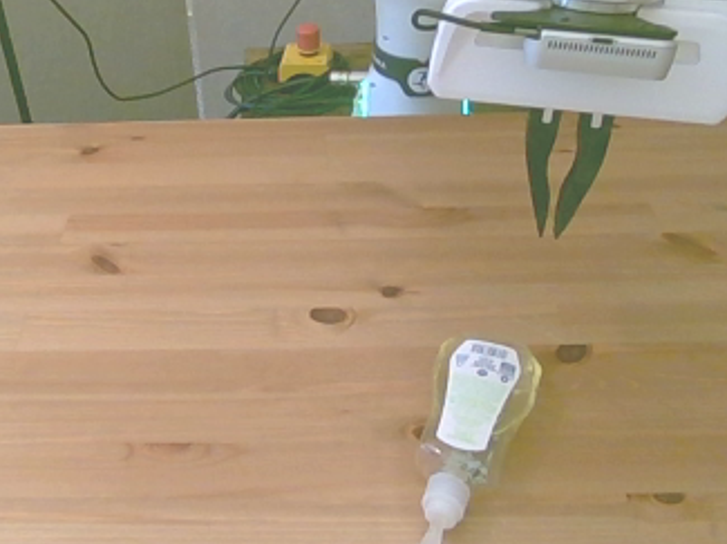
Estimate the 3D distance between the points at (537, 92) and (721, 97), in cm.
11.4
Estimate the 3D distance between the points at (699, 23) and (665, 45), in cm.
2.3
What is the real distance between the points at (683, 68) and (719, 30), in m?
0.030
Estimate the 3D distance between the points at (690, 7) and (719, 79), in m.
0.051
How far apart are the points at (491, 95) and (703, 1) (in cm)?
14.2
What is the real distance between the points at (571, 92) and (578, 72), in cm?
1.4
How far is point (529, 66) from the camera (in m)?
0.582
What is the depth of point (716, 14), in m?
0.549
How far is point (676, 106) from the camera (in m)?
0.575
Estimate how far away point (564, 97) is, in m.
0.586
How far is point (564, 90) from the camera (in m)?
0.584
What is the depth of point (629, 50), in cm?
56.9
